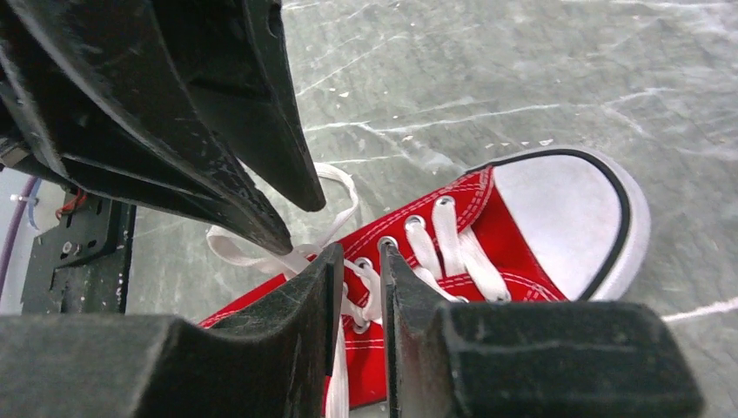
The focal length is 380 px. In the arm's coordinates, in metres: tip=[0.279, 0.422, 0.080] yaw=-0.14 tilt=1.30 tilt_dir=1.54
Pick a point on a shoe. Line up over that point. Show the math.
Shoe: at (529, 234)
Where the gripper would land: (412, 288)
Offset right in the picture ≈ 0.063 m
Offset up in the picture ≈ 0.008 m
Picture right, in the arm's axes = (cos(yaw), sin(yaw)) = (cos(-0.14), sin(-0.14)) = (0.990, -0.140)
Picture up, in the arm's axes = (-sin(yaw), cos(yaw)) = (0.140, 0.990)
Move = offset right · picture right + offset up · picture up = 0.063 · (0.990, -0.140) + 0.008 · (0.140, 0.990) = (0.063, -0.001) m
Target = tip + move = (0.279, 0.422) + (0.063, -0.001) = (0.342, 0.421) m
Distance to move = √(0.063² + (-0.001)²) = 0.063 m
Lined up before moving (within 0.02 m)? 0.063 ≥ 0.02, so no
